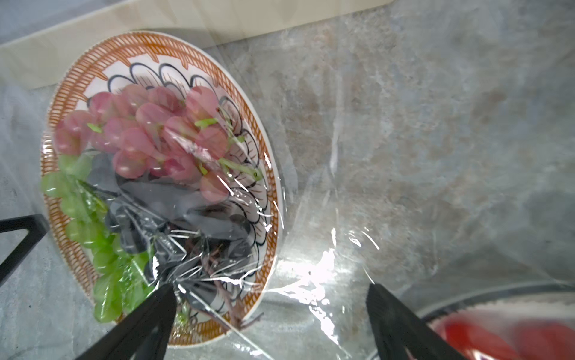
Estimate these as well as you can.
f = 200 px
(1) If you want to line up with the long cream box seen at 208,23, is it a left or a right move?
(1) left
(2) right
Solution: (1)
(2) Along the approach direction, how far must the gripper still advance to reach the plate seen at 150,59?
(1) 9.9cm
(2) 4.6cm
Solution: (1)
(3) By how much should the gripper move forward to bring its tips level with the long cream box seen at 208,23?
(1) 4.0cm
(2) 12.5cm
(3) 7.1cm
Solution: (2)
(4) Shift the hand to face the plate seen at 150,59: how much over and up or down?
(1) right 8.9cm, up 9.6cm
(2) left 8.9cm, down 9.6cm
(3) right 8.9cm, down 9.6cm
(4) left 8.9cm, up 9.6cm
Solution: (4)
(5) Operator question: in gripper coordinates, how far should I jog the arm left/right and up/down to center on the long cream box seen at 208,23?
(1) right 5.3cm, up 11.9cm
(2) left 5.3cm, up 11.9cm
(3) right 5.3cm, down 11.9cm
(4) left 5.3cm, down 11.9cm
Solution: (2)
